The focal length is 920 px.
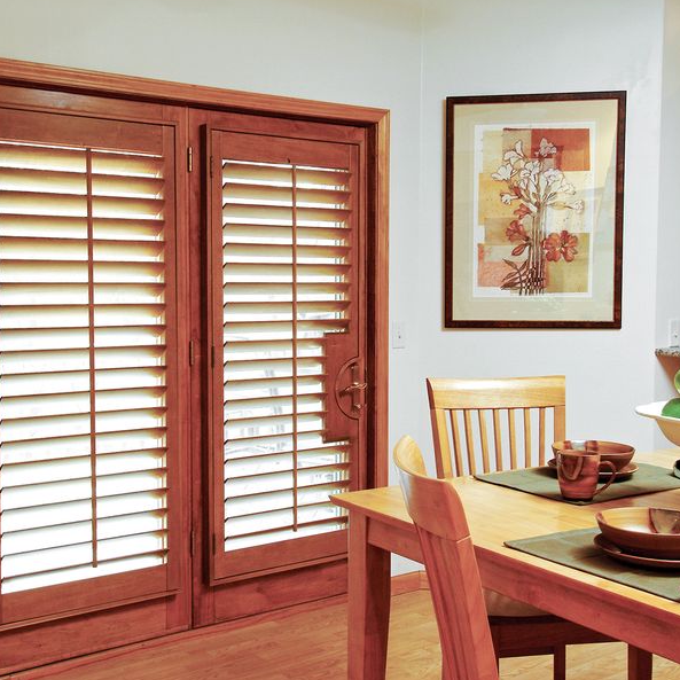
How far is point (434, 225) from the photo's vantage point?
3944 mm

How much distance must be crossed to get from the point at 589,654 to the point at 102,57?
2.70 m

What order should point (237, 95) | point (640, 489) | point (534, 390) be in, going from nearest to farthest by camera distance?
point (640, 489), point (534, 390), point (237, 95)

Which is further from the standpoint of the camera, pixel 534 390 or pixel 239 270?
pixel 239 270

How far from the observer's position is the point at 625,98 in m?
3.81

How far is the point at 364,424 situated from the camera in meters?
3.85

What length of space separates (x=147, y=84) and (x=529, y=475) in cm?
190

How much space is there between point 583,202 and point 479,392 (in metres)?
1.39

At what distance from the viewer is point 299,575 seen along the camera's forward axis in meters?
3.74

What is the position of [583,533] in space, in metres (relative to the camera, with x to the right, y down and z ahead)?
(0.48, 0.38, 1.82)

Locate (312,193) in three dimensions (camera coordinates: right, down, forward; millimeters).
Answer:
(-109, -581, 3656)

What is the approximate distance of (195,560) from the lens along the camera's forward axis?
349 cm

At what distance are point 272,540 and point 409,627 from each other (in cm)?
63

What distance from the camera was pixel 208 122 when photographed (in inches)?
135

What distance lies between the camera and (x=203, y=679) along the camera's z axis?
3.11m

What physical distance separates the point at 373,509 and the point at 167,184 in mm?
1730

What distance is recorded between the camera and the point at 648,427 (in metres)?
3.94

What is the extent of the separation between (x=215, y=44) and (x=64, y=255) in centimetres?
96

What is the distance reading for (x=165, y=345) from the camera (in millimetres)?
3349

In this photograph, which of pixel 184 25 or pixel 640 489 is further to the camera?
pixel 184 25

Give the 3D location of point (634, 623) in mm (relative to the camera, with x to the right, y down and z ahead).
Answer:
(478, 459, 1496)

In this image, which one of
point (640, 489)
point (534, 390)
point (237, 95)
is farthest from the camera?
point (237, 95)

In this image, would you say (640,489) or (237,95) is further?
(237,95)
